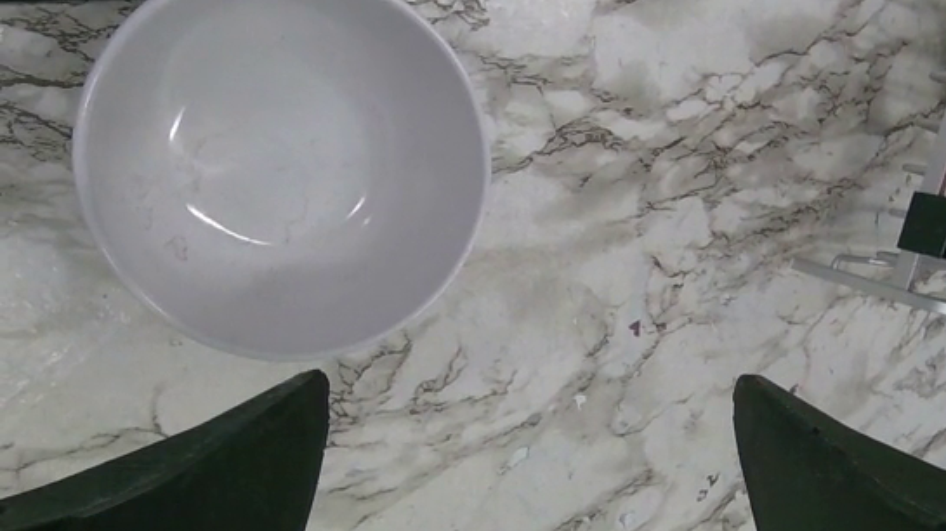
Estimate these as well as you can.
To get the dish rack near (908, 276) out of the picture by the longest sideways route, do I slide it right or left?
=> left
Swinging the camera left or right would put the dish rack near (908, 276) closer to the centre of view. Which is it?
=> right
